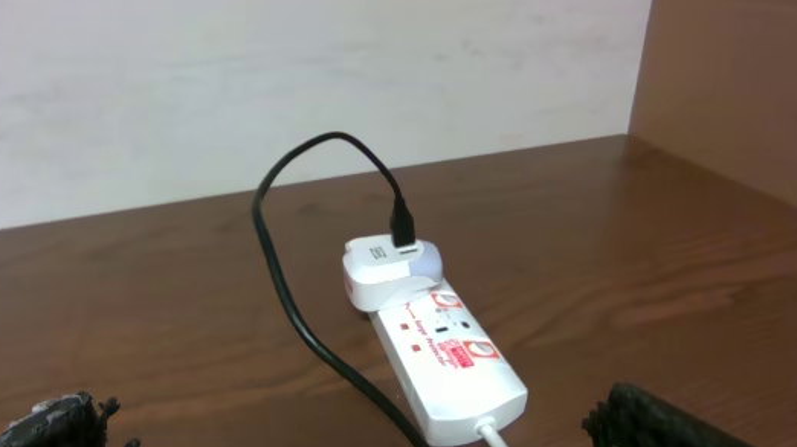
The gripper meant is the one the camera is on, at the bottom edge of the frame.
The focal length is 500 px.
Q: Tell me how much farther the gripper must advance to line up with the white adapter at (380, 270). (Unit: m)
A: 0.235 metres
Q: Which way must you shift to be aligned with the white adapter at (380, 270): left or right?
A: right
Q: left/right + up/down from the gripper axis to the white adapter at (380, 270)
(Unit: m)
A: 0.027 metres right, then 0.079 metres down
